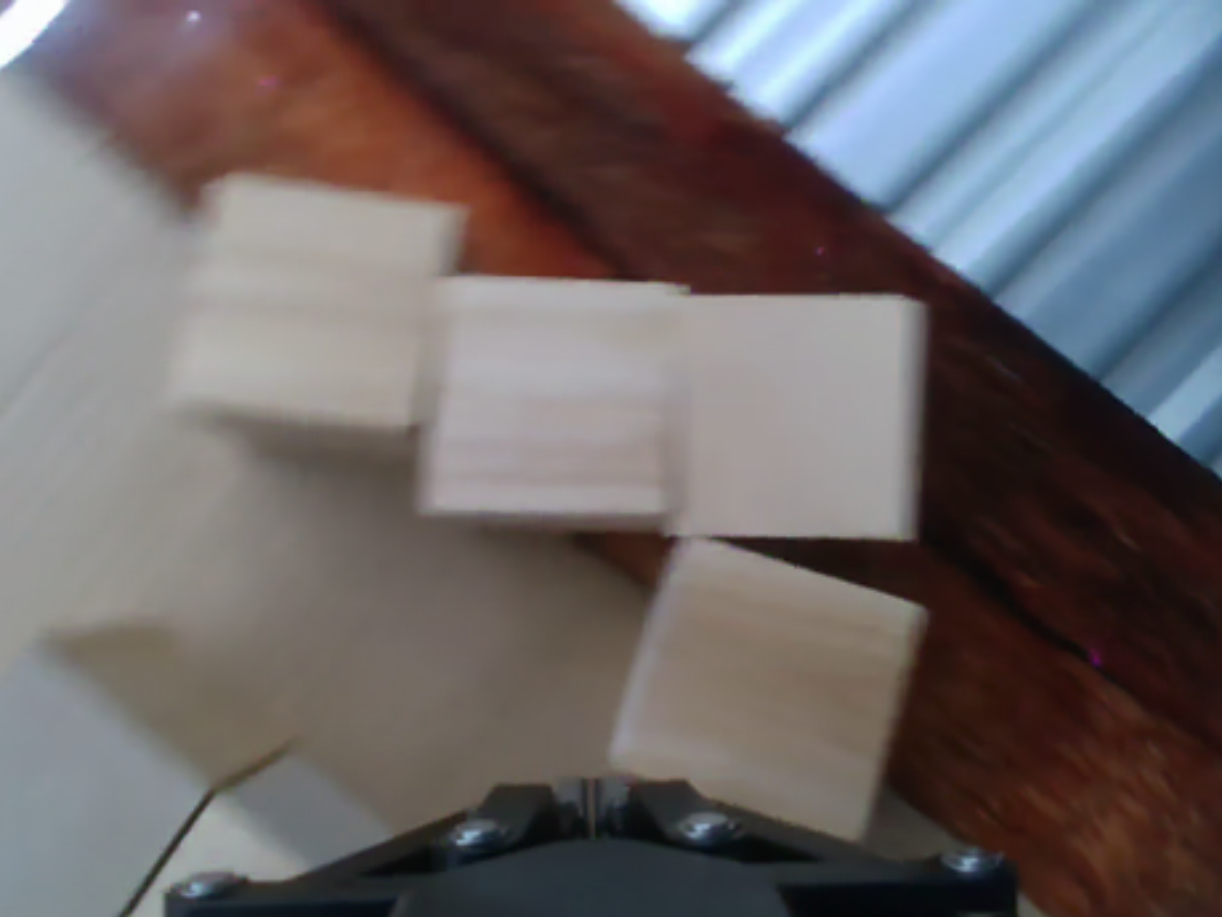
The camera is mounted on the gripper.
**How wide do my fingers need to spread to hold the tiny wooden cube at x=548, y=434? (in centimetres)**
5.6

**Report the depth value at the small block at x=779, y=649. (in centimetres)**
28.9

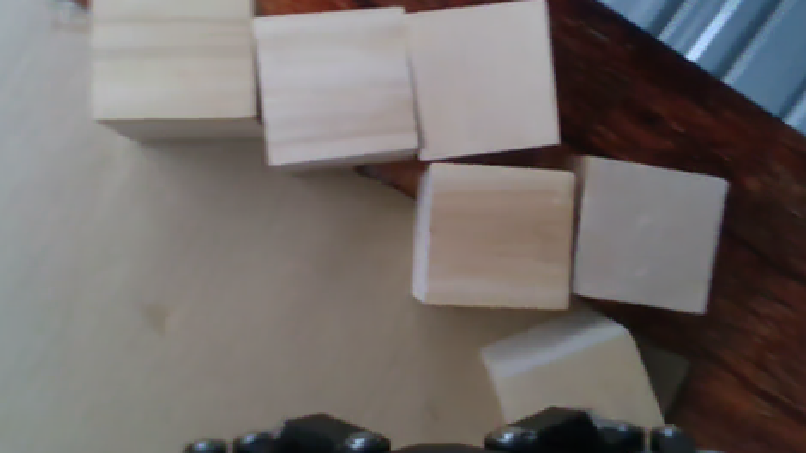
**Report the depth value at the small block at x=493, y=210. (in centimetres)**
32.0

